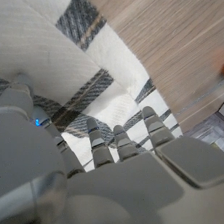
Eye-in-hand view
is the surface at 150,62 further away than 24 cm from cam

no

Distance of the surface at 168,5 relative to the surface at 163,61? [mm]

approx. 54 mm

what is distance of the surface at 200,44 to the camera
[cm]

approx. 20.4 cm

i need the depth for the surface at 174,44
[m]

approx. 0.178 m

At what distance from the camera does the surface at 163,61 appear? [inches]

approx. 7.3 in

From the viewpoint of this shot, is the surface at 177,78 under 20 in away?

yes

